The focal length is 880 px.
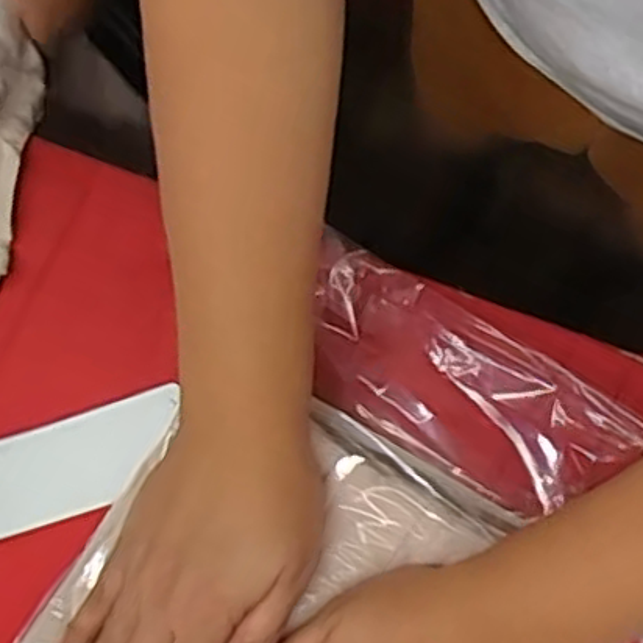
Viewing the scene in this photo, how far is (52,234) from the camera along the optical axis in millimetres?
532

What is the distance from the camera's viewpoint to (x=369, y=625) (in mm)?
391

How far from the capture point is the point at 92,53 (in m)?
0.735

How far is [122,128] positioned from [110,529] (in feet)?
1.343

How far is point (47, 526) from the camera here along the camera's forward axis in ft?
1.547

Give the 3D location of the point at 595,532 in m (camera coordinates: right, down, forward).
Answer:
(0.111, 0.086, 0.340)

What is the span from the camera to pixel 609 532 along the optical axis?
0.332 meters

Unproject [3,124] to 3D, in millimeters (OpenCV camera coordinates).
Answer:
(-185, -115, 553)

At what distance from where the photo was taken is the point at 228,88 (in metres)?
0.364

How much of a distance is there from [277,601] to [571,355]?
0.206 meters

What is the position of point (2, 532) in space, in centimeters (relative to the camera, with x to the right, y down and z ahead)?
(-16.5, 11.2, 47.3)

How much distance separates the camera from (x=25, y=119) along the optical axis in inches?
22.02

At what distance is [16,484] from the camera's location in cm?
48.1

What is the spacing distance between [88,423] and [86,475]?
0.095ft

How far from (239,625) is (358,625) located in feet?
0.182

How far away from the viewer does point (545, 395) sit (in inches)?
17.84

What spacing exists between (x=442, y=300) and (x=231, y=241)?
0.145m
